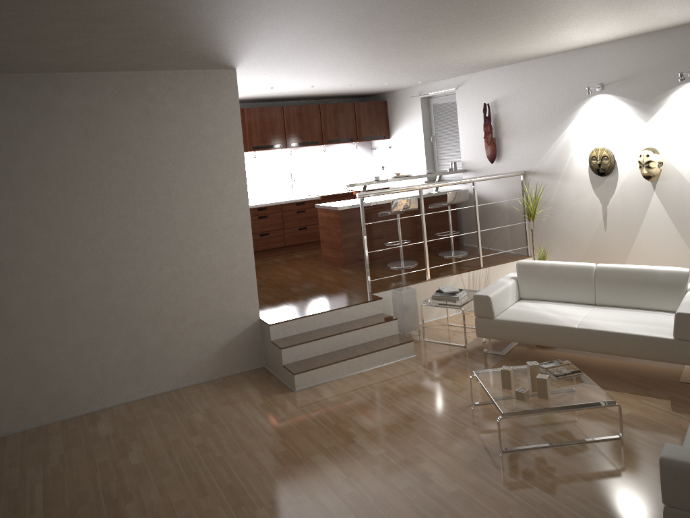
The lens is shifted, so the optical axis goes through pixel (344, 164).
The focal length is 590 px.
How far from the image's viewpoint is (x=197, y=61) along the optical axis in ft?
16.0

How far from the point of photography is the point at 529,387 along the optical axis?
13.0 ft

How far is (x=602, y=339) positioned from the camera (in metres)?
4.63

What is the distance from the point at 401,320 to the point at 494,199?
8.09 feet

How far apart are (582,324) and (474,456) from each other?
1661mm

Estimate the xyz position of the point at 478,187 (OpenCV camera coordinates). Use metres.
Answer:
(1.79, 0.31, 7.95)

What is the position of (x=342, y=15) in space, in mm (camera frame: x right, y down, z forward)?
(-14, -914, 3615)

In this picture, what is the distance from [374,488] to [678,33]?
4591mm

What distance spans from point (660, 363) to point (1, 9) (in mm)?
5234

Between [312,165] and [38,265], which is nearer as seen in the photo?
[38,265]

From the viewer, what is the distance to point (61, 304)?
15.7 feet

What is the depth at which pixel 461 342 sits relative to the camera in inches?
226

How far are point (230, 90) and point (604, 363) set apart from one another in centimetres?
403

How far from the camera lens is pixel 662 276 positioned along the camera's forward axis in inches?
194

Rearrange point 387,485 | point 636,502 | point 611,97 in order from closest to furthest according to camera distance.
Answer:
point 636,502 < point 387,485 < point 611,97

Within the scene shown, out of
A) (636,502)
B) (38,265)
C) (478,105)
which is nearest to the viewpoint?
(636,502)

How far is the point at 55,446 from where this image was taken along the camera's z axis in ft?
14.2

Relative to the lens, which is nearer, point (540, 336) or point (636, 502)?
point (636, 502)

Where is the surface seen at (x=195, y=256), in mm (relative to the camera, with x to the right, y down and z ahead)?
(-1339, 826, 5294)

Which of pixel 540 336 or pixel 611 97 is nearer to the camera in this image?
pixel 540 336

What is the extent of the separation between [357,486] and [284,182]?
20.3 ft

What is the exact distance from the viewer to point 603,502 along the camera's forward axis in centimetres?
312

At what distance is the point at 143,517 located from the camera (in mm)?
3362
